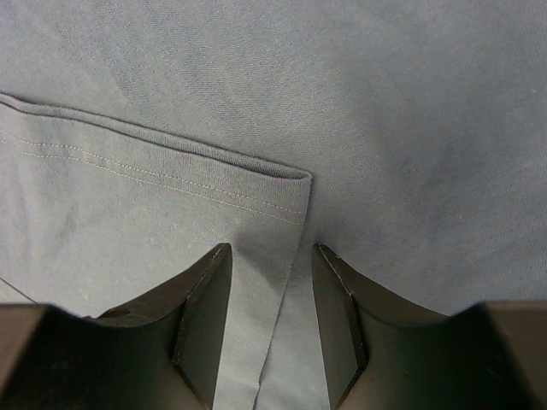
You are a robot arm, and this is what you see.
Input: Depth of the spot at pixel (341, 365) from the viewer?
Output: ~89 millimeters.
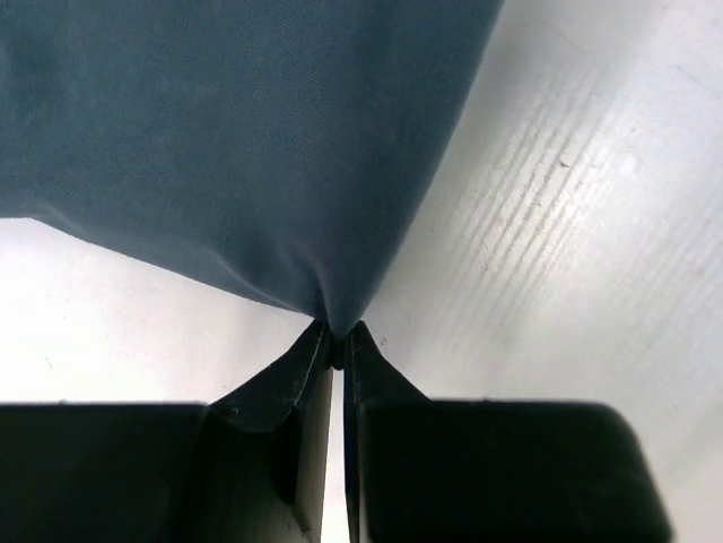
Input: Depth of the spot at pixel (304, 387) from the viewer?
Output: ~90 millimeters.
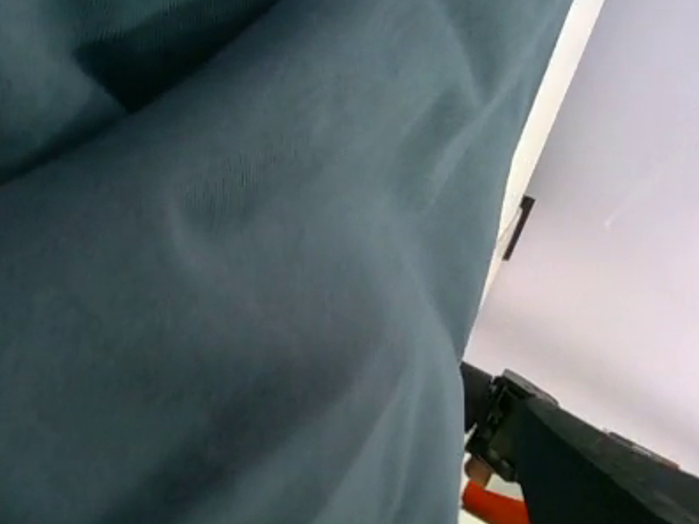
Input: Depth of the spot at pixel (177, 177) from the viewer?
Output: ~89 millimeters.
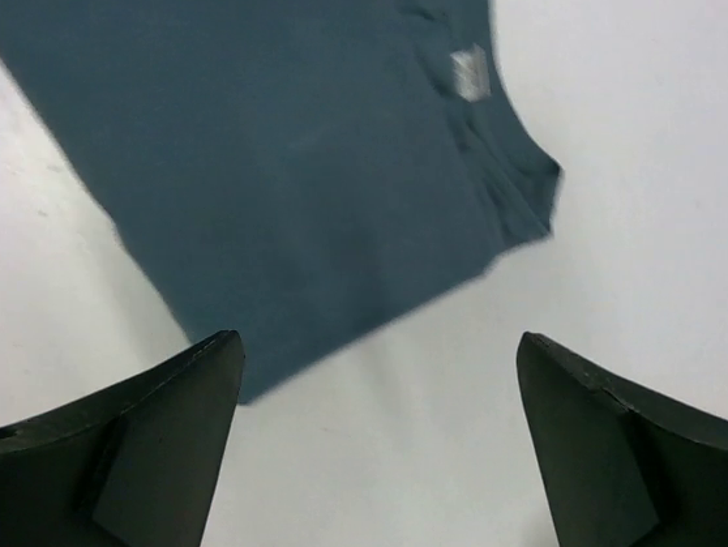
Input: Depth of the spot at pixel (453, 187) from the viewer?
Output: ~307 millimeters.
